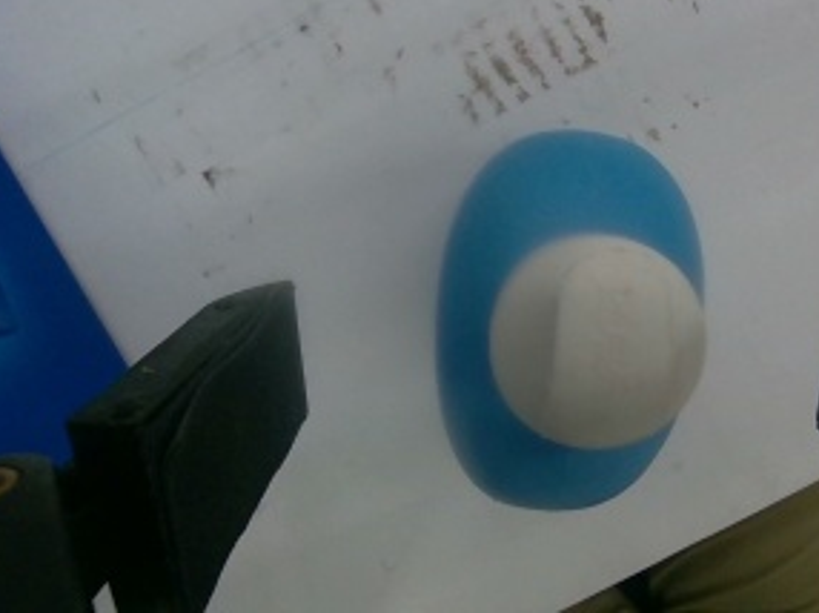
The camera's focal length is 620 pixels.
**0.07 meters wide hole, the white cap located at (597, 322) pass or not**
Yes

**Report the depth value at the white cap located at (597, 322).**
3.3 inches

